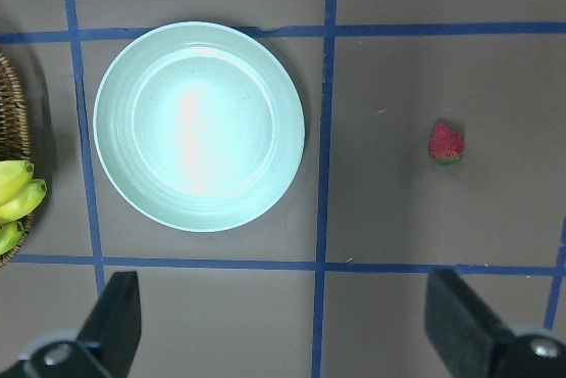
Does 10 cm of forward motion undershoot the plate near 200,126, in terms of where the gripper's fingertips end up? Yes.
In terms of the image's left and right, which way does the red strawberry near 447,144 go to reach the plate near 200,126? Left.
